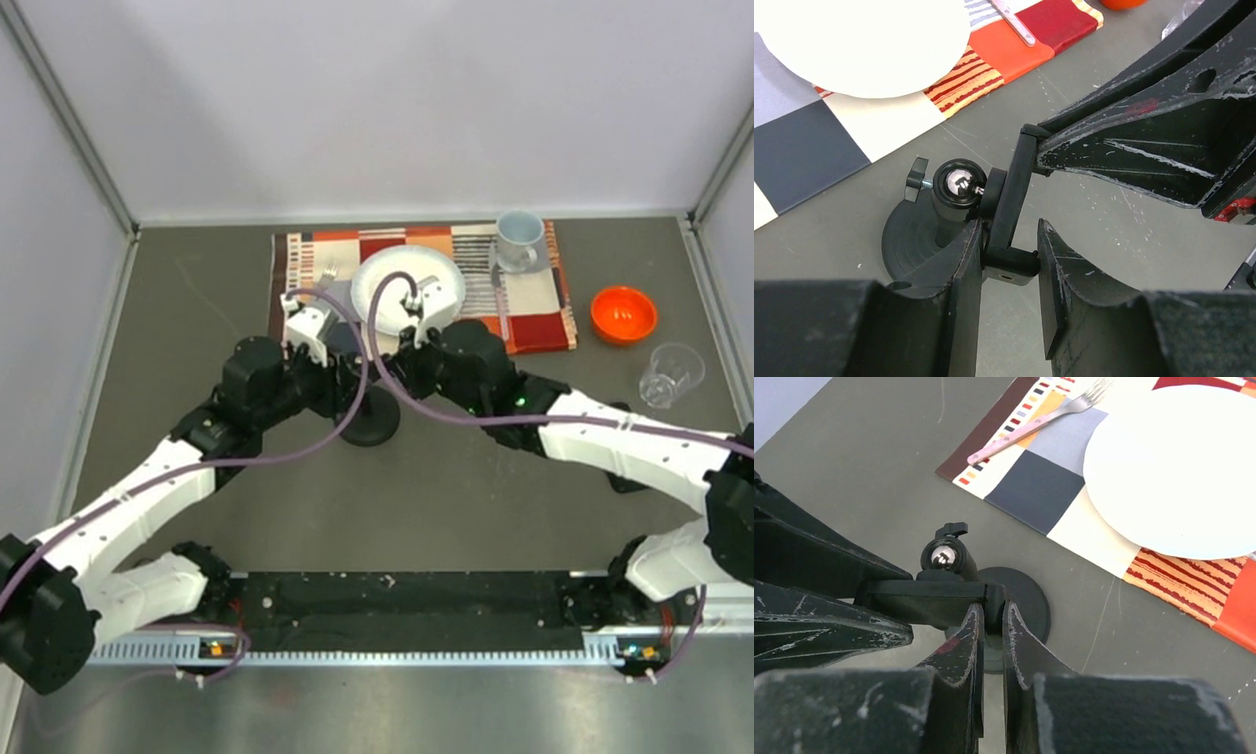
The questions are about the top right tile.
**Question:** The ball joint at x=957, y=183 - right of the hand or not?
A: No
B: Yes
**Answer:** A

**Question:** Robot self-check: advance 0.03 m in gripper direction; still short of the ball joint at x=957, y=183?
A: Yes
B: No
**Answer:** B

